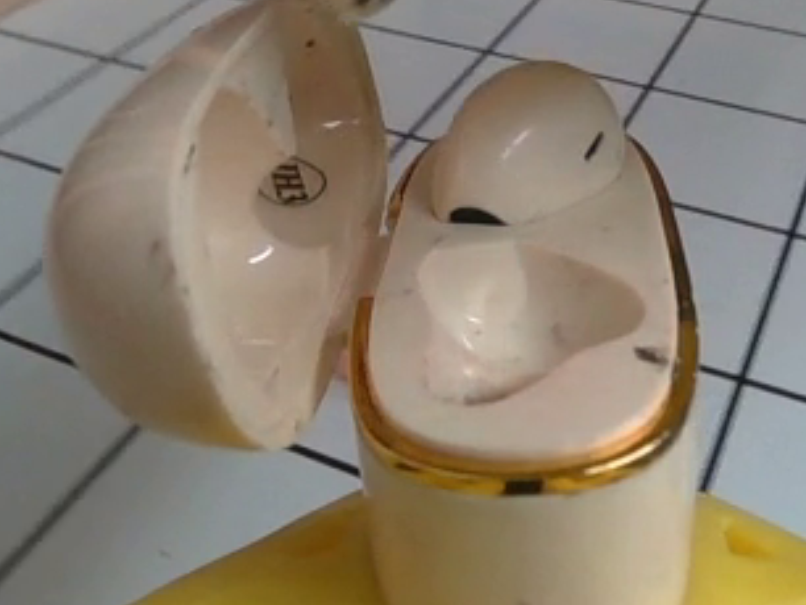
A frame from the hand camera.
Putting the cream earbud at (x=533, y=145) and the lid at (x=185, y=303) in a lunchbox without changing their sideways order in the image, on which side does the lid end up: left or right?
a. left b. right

a

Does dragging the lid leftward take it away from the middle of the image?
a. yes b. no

a

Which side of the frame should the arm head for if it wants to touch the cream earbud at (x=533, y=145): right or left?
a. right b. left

a

